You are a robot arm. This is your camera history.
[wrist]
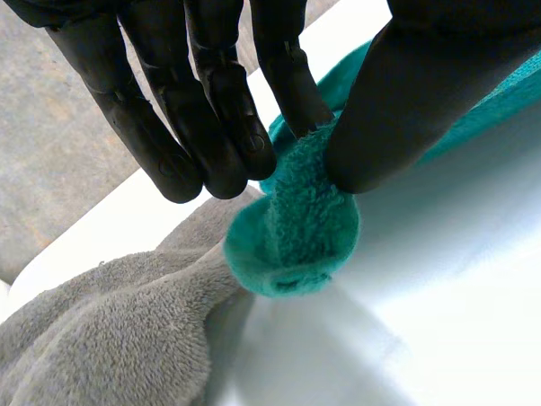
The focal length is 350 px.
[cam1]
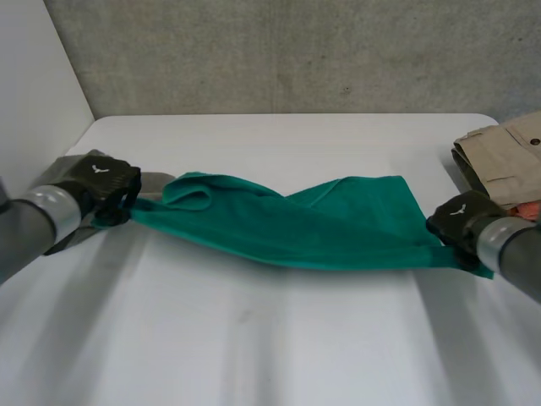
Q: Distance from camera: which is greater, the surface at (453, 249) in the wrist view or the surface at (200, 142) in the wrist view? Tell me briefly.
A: That would be the surface at (453, 249) in the wrist view.
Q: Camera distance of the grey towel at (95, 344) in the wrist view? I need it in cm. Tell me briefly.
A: 18.9 centimetres from the camera.
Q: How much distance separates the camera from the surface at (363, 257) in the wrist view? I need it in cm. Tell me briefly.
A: Roughly 21.4 centimetres.
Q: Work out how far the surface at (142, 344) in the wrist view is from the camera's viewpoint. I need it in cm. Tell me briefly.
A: It's 18.3 centimetres away.
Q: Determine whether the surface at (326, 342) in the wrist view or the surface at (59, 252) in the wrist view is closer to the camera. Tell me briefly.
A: The surface at (326, 342) in the wrist view sits closer.
